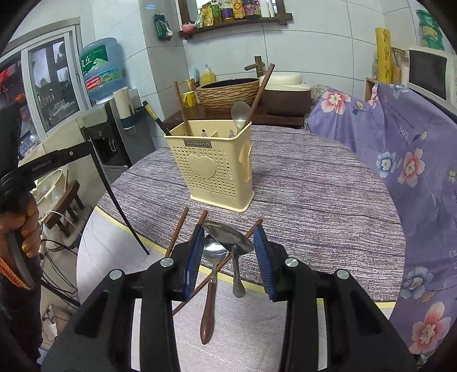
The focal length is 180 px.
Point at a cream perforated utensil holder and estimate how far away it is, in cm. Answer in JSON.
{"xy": [214, 164], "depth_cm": 27.8}
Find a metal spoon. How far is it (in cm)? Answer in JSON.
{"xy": [240, 109], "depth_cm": 26.1}
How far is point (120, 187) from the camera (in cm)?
46.2
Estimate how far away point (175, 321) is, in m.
0.185
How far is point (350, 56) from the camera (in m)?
0.690
